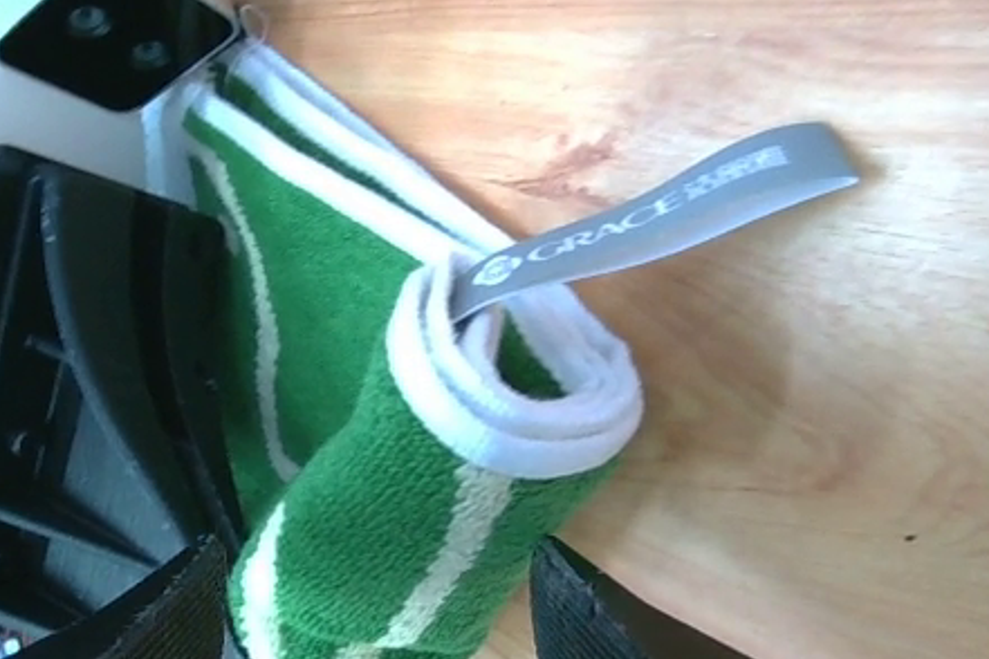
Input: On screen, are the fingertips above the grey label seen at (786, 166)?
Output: No
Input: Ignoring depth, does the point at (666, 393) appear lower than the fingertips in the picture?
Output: No
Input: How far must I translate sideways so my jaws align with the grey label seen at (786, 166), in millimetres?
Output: Right by 57mm
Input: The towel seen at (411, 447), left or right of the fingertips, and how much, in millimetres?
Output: Right by 5mm
